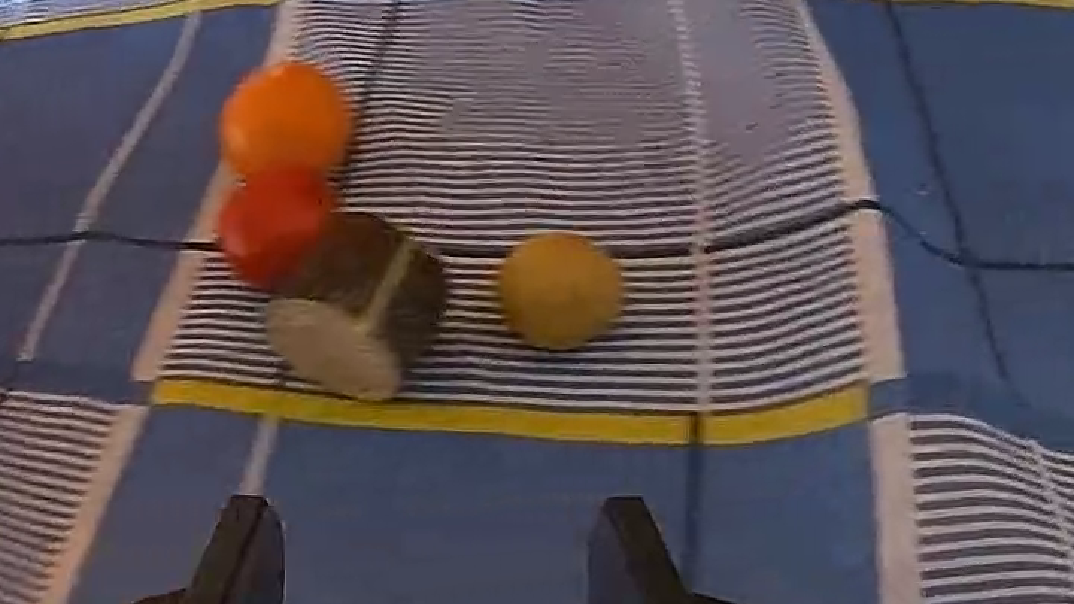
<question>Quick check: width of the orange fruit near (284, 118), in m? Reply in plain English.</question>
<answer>The real-world width of the orange fruit near (284, 118) is close to 0.035 m.</answer>
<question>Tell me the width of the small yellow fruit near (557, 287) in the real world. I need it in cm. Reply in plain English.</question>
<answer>The small yellow fruit near (557, 287) is approximately 2.6 cm in width.</answer>
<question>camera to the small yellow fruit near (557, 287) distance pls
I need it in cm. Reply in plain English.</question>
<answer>The range from the camera to the small yellow fruit near (557, 287) is 19.2 cm.</answer>
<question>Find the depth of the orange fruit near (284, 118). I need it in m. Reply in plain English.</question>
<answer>The orange fruit near (284, 118) has a depth from the camera of 0.234 m.</answer>
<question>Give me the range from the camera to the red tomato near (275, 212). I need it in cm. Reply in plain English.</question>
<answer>In this image, the depth of the red tomato near (275, 212) is roughly 21.9 cm.</answer>
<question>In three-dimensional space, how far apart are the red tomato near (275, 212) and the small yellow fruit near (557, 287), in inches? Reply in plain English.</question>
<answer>Measured in 3D, the distance from the red tomato near (275, 212) to the small yellow fruit near (557, 287) is 2.8 in.</answer>
